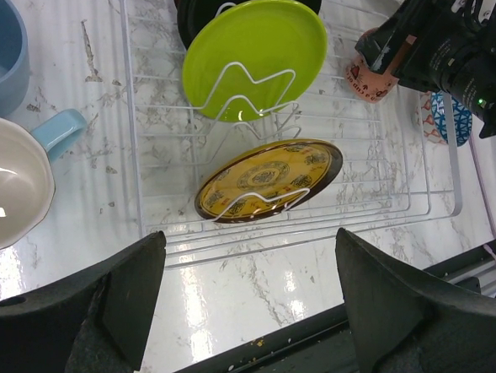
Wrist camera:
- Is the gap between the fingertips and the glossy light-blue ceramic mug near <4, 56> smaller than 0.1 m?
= No
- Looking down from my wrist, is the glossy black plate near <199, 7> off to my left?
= Yes
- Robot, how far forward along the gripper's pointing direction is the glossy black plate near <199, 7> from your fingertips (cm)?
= 24
